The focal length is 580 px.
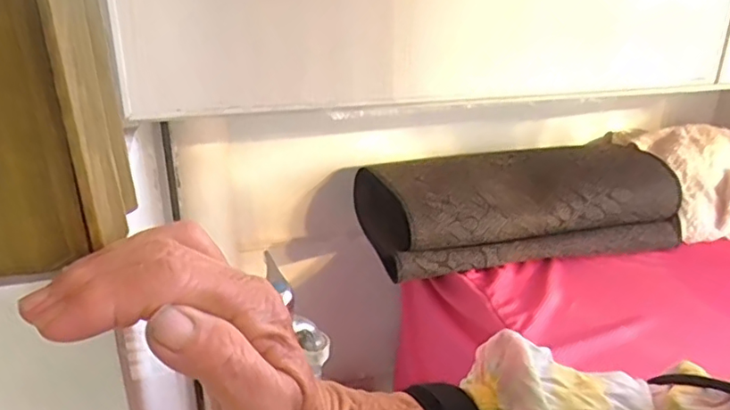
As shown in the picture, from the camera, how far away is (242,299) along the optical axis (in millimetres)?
213

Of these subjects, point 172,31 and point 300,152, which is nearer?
point 172,31

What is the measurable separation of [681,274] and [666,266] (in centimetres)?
2.2

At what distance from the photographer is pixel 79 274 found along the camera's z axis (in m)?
0.196

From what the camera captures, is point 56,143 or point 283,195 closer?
point 56,143

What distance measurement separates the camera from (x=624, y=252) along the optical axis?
77.8 cm

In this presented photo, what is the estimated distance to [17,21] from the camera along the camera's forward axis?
7.46 inches

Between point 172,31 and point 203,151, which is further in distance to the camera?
point 203,151

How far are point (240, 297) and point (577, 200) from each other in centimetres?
65.9

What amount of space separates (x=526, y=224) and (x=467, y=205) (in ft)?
0.279

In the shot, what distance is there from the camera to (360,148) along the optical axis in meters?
0.887

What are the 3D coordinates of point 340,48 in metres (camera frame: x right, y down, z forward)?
(-0.017, -0.111, 0.412)

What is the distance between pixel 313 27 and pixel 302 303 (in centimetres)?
71.1

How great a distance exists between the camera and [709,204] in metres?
0.817

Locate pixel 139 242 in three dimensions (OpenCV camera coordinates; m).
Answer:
(-0.084, 0.014, 0.217)

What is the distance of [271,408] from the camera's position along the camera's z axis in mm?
208

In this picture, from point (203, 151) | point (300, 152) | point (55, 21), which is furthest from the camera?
point (300, 152)

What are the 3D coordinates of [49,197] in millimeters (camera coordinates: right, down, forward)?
(-115, -3, 213)

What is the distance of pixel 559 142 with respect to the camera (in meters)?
1.110

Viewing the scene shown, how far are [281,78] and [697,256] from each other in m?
0.644

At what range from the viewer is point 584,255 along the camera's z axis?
765 millimetres

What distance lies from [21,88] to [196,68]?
199 millimetres

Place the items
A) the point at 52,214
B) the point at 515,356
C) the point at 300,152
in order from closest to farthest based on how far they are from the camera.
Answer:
the point at 52,214 < the point at 515,356 < the point at 300,152
